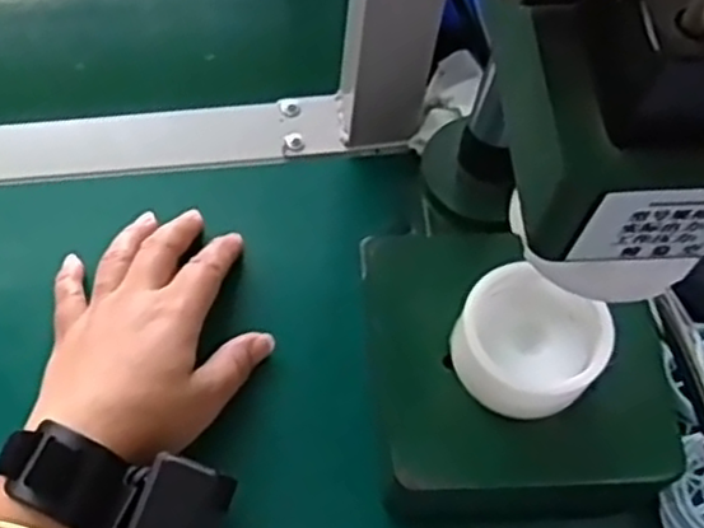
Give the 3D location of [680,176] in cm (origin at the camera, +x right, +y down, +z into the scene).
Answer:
(7.1, -1.8, 20.5)

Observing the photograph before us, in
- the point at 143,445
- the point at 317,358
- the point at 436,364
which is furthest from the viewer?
the point at 317,358

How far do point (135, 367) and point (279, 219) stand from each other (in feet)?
0.495

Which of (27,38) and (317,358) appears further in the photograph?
(27,38)

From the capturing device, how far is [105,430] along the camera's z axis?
34.0cm

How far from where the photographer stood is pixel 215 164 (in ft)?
1.624

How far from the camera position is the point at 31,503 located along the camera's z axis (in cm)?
32.1

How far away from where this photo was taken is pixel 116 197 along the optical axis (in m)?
0.476

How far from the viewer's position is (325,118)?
51.8 cm

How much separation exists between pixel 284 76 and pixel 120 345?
0.743ft

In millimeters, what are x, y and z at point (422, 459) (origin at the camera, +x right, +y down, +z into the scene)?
(29, 84, 372)

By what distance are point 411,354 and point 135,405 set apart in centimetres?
12.7

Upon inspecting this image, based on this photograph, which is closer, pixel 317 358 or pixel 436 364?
pixel 436 364

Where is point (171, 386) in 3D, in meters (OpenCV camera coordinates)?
(-0.079, 0.053, 0.371)

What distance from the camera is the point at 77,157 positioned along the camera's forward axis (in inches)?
19.17

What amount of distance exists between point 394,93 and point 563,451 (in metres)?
0.195

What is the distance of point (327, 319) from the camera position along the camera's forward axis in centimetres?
45.7

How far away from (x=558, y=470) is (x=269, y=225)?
202 mm

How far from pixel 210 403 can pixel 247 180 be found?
154mm

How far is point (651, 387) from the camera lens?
1.335ft

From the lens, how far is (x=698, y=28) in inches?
7.35

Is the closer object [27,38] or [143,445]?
[143,445]

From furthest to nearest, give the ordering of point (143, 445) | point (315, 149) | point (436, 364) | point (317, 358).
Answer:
point (315, 149)
point (317, 358)
point (436, 364)
point (143, 445)
